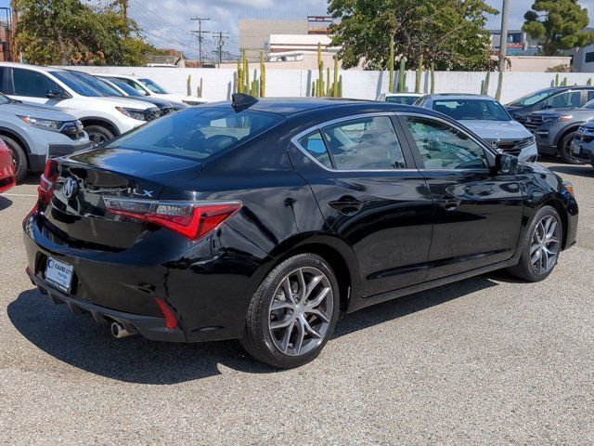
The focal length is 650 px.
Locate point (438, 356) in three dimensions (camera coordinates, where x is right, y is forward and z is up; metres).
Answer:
(0.90, 4.14, -0.84)

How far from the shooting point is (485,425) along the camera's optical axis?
3.32 meters

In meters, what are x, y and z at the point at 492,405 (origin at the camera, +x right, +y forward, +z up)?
(1.05, 3.53, -0.98)

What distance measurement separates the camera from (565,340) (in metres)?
4.46

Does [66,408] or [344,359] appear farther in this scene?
[344,359]

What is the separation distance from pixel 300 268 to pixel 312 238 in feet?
0.61

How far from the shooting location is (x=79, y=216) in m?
3.67

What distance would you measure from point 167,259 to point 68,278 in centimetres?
73

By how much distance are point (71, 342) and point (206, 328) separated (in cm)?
120

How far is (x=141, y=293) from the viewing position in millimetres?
3367

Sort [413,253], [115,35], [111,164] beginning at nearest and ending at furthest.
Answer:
[111,164] < [413,253] < [115,35]

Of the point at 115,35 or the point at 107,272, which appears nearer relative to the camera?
the point at 107,272

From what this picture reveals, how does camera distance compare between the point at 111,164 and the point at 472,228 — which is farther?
the point at 472,228

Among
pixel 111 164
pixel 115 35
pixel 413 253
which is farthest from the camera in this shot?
pixel 115 35

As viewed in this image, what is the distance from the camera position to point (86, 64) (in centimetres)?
2980

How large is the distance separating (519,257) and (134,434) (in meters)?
3.62

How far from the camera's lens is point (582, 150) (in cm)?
1249

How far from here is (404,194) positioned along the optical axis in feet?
14.3

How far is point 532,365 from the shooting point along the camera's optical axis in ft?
13.3

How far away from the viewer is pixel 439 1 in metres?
31.4

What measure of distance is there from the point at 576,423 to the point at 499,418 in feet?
1.27

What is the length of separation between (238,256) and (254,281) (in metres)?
0.18

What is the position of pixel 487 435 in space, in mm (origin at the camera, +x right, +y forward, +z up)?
(943, 3230, -1048)
